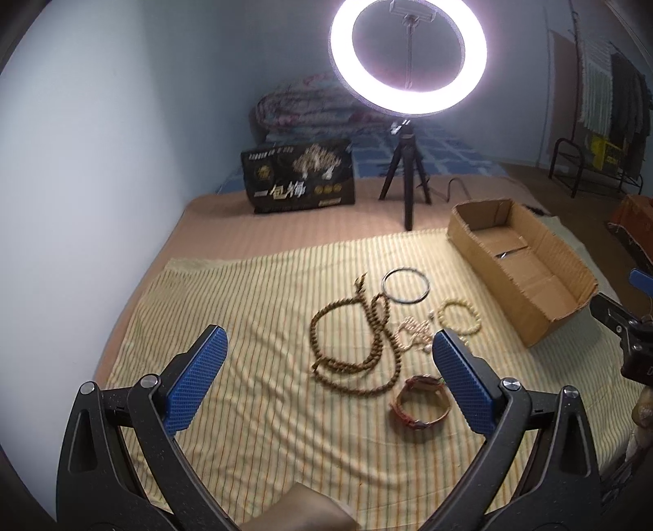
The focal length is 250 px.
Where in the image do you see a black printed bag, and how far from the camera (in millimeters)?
[300,180], 511 millimeters

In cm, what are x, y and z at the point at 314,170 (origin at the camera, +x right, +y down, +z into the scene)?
(-2.5, -18.0, 49.9)

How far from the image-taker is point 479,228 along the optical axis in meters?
0.416

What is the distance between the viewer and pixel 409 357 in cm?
26.6

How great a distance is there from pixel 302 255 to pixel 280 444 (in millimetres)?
294

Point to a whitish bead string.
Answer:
[412, 333]

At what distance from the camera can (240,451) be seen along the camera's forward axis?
197 mm

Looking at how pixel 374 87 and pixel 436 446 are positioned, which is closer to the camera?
pixel 436 446

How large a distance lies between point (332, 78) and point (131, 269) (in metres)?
1.083

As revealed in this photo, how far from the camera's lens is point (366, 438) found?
0.665ft

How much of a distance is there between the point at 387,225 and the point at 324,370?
1.007 feet

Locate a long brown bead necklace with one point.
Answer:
(351,347)

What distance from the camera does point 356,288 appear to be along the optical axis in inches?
13.83

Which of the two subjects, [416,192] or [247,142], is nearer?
[416,192]

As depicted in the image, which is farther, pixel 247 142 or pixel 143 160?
pixel 247 142

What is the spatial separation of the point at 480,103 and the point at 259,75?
1497 mm

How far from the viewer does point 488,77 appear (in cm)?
115.7

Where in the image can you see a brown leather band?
[423,408]

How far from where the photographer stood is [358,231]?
0.466m

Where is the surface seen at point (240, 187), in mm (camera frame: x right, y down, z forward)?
(-269, -219, 733)

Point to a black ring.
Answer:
(405, 284)

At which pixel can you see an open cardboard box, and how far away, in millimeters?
(518, 261), 344 millimeters

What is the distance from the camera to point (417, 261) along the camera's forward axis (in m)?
0.384
